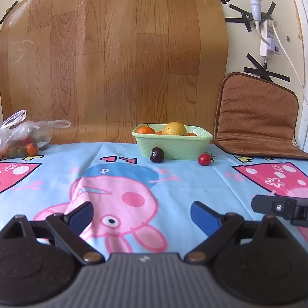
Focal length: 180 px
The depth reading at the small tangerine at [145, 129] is 36.2 centimetres.
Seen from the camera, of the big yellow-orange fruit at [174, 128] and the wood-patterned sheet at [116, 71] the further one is the wood-patterned sheet.
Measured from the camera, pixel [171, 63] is 44.2 centimetres away.
